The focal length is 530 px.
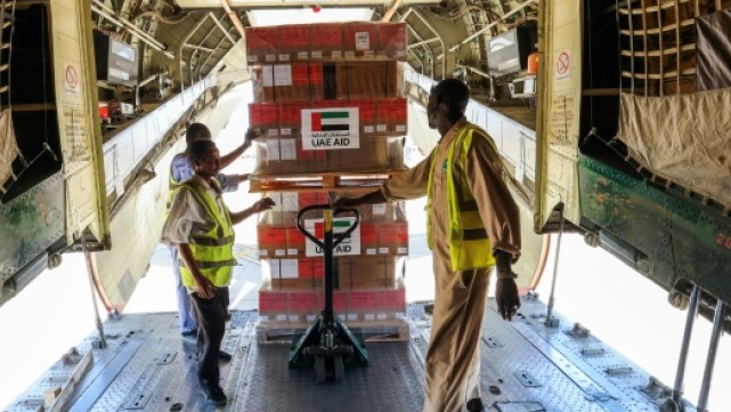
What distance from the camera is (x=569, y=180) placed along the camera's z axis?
19.5 feet

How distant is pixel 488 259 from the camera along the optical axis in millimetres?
3338

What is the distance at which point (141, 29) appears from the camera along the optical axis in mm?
11211

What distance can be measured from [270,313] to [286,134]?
195cm

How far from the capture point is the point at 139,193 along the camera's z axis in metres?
9.89

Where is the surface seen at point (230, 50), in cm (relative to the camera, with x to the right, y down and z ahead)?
(-394, -452, 1525)

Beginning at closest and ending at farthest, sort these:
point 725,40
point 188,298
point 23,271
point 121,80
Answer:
point 725,40, point 23,271, point 188,298, point 121,80

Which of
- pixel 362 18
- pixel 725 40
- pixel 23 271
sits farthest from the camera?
pixel 362 18

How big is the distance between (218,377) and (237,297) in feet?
38.9

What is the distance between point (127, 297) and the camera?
9.71 metres

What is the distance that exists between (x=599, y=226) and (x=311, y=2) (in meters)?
9.00

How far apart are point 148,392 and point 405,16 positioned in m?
11.4

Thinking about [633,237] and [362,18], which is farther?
[362,18]

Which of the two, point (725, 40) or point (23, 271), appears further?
point (23, 271)

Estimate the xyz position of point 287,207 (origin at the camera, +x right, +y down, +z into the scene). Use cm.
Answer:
(-82, 1, 556)

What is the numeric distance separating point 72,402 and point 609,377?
4.76m

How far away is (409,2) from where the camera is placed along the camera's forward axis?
12446mm

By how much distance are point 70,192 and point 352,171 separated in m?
2.95

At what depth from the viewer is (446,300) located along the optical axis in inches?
136

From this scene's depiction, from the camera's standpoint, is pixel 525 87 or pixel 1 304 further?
pixel 525 87

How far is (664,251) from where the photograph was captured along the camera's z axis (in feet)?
15.2

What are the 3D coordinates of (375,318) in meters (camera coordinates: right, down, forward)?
(0.10, 1.20, 5.71)

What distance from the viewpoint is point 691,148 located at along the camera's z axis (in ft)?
13.4
